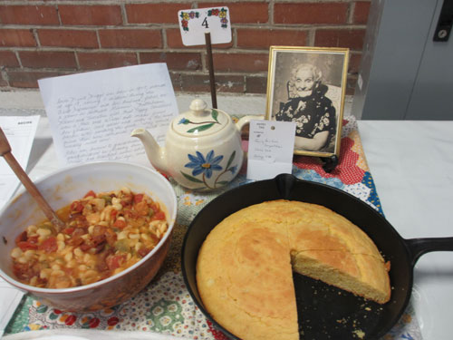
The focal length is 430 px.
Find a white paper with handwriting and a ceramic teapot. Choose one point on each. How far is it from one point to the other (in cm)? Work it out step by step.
White paper with handwriting: at (109, 111), depth ≈ 75.6 cm
Ceramic teapot: at (198, 148), depth ≈ 65.5 cm
Offset across the image ≈ 17.8 cm
Depth offset = 75.6 − 65.5 = 10.1 cm
Distance = √(offset across the image² + depth offset²) = √(17.8² + 10.1²) = 20.5 cm
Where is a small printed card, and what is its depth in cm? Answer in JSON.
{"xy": [270, 149], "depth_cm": 71.9}
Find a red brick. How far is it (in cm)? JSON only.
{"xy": [311, 13], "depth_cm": 107.0}
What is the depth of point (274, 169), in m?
0.731
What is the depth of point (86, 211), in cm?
64.6
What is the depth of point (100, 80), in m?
0.751
